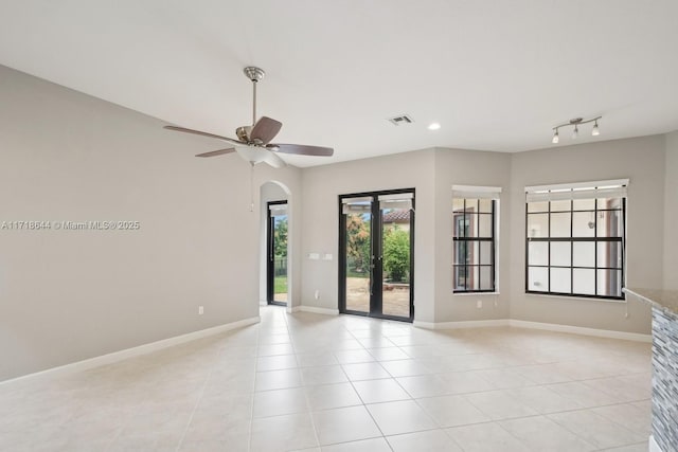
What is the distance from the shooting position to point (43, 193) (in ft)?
10.1

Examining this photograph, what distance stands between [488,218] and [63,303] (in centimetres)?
575

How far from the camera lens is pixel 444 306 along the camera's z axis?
5000 millimetres

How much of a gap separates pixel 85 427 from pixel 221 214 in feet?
9.67

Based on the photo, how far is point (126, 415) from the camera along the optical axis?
2.47 meters

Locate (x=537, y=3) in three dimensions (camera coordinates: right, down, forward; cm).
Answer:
(122, -137, 195)

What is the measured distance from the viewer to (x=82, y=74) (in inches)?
115

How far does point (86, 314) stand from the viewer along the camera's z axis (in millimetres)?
3330

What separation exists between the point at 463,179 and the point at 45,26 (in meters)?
5.01

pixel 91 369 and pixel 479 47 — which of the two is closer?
pixel 479 47

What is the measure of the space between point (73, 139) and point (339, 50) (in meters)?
2.88

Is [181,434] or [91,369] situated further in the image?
[91,369]

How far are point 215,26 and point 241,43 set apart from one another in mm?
217

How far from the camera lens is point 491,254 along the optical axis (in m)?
5.27

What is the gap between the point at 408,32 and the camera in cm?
223

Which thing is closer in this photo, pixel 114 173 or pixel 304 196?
pixel 114 173

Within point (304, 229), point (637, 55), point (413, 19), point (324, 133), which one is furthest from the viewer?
point (304, 229)

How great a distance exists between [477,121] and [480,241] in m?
2.18

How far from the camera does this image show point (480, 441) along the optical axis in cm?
218

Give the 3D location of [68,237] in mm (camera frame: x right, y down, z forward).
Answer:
(-2755, 119, 3227)

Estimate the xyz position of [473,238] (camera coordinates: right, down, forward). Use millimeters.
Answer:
(2226, 211, 5266)

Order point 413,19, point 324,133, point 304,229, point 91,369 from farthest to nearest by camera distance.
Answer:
point 304,229
point 324,133
point 91,369
point 413,19

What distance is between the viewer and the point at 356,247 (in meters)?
5.80
